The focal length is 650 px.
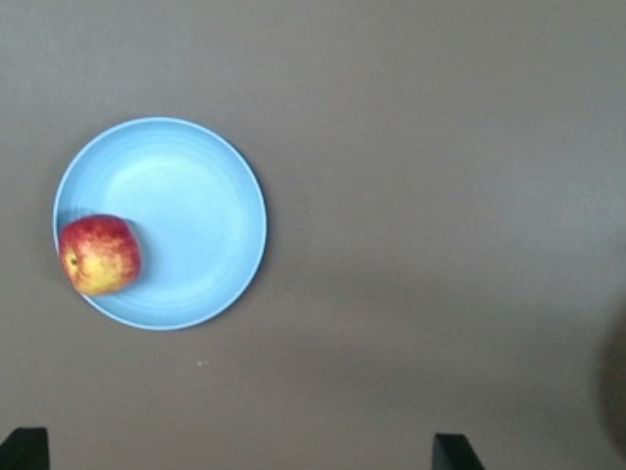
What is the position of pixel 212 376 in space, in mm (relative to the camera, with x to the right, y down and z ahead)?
(-100, 140, 639)

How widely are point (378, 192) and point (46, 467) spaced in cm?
51.3

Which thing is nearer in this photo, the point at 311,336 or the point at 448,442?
the point at 448,442

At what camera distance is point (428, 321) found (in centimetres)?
65.0

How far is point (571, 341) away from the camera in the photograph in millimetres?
662

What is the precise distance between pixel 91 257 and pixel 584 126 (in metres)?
0.48

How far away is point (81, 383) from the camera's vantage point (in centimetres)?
63.0

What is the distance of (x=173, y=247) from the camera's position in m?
0.62

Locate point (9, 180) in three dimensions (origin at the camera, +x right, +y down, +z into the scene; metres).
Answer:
(-0.292, -0.052, 0.609)

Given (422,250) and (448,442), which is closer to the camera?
(448,442)

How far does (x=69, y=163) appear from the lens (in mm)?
612

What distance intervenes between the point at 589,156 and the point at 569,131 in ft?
0.10

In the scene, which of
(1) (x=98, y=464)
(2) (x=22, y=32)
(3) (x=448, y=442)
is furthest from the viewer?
(1) (x=98, y=464)

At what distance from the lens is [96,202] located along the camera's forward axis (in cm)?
61.0

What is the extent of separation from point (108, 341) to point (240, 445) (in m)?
0.17

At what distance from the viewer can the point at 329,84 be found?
2.047ft

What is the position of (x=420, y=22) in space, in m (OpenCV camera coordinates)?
(0.102, -0.204, 0.625)

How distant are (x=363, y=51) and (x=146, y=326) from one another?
33.4 centimetres

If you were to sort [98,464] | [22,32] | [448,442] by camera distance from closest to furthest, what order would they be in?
[448,442] → [22,32] → [98,464]

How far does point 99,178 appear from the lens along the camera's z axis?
0.61 m

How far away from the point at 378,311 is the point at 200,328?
0.17m

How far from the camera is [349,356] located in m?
0.65

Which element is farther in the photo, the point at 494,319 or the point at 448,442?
the point at 494,319
